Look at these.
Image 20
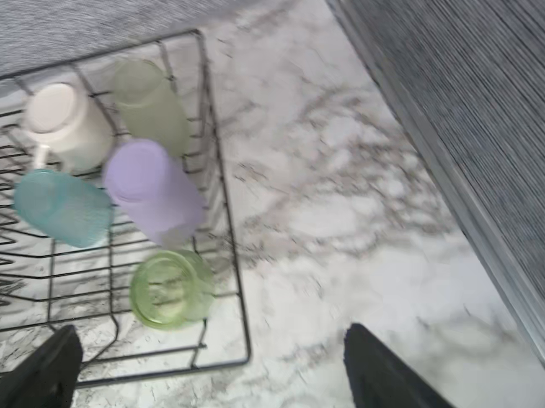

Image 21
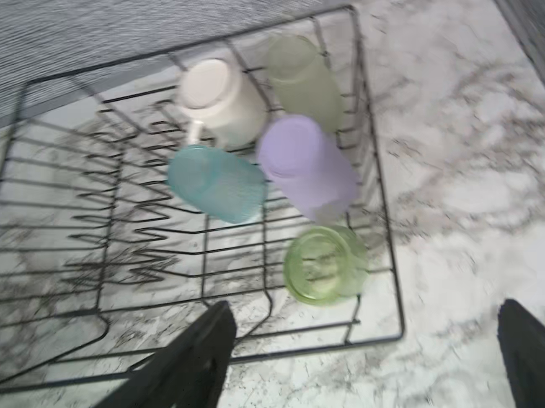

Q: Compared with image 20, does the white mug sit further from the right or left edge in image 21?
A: left
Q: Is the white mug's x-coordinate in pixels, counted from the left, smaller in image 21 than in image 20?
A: no
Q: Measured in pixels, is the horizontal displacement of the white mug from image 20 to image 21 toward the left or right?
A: right
